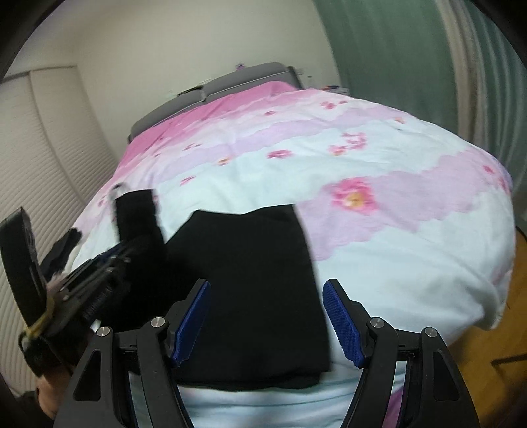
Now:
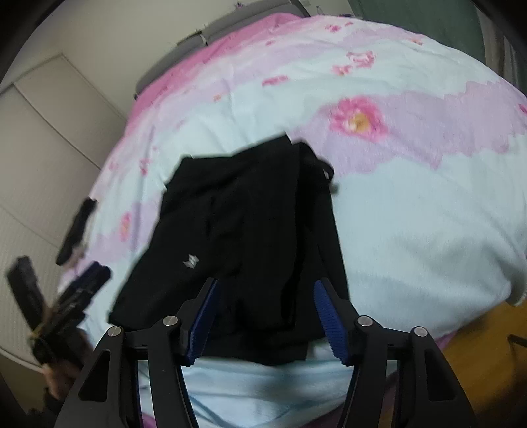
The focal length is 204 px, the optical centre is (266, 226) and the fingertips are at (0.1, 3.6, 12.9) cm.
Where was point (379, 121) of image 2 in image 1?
[371, 199]
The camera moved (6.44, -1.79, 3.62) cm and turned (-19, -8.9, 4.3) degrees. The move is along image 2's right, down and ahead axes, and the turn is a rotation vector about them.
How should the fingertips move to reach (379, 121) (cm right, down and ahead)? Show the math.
In image 1: (371, 199)
Lens distortion: too large to triangulate
Depth by eye ≈ 19.8 cm
Right of the camera ≈ 13.9 cm
Down from the camera ≈ -12.9 cm
Offset = (right, down, depth) − fingertips = (13.9, -12.9, 19.8) − (0.1, 3.6, 12.9) = (13.8, -16.5, 6.9) cm
Would closing now pinch that exact spot? no
